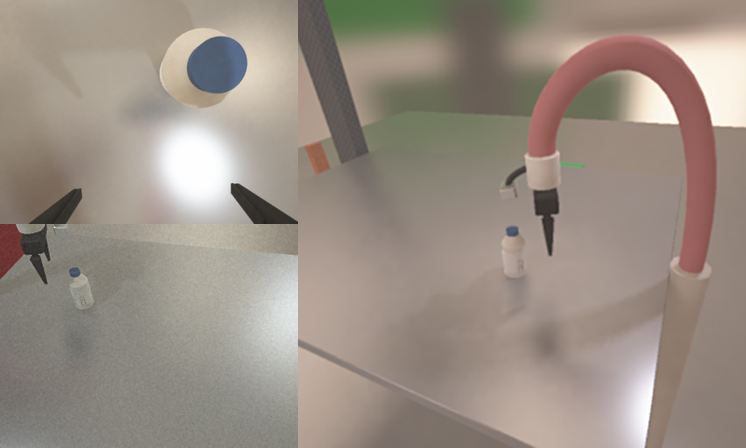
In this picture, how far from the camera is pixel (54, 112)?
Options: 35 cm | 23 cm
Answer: 23 cm
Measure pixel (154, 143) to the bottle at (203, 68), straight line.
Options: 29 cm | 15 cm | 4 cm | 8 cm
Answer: 15 cm
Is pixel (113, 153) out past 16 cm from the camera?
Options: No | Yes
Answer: Yes
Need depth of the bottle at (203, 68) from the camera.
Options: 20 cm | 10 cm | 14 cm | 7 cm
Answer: 10 cm
